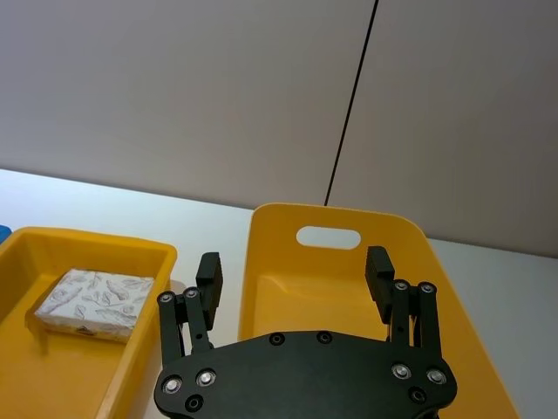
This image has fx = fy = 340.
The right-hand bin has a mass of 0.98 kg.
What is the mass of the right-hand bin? The right-hand bin has a mass of 0.98 kg.
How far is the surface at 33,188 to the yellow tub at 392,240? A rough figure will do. roughly 21 inches
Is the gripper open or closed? It is open.
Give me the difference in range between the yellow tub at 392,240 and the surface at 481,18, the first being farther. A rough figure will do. roughly 3 inches
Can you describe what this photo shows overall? A black two-fingered gripper is seen above a white surface with two yellow bins. The left bin holds a small whitish package with a leafy pattern, and the right bin has a handle slot in its far wall. A plain grey-white wall or panel with a thin dark line stands behind them.
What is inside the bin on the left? A whitish package with a leafy pattern is in the left bin.
